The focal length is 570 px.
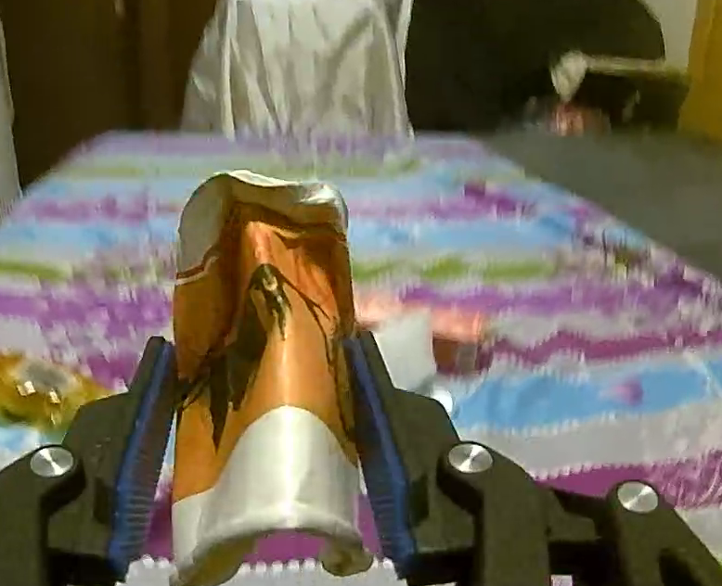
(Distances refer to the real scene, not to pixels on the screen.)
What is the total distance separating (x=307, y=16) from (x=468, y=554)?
67.90 inches

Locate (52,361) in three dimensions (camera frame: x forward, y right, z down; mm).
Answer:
(430, -256, 64)

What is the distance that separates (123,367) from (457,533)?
428 millimetres

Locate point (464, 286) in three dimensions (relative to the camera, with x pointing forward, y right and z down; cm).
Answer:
(64.2, 11.8, -0.5)

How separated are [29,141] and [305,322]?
108.78 inches

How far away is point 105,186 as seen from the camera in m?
0.880

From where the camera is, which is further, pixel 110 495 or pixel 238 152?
pixel 238 152

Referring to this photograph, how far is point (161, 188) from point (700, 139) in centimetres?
162.6

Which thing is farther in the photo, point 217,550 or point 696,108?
point 696,108

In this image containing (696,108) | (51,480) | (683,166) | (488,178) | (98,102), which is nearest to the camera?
(51,480)

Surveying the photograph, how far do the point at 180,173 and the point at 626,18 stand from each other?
175.8 cm

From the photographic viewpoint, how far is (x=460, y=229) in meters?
0.806

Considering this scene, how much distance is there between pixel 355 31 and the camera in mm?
1599

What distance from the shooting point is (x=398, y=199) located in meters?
0.916

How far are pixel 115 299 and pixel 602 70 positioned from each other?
1.571 meters

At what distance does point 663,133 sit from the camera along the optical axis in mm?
1619

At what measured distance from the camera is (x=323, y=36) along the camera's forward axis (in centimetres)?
157.3

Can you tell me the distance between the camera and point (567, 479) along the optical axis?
36.2 cm

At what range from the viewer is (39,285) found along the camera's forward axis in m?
0.546

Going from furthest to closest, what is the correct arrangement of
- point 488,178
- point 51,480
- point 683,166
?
point 683,166 → point 488,178 → point 51,480

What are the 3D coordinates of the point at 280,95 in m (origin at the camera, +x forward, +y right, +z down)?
(1.590, -0.227, -0.578)

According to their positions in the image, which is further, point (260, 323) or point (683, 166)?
point (683, 166)

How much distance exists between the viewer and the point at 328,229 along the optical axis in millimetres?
122
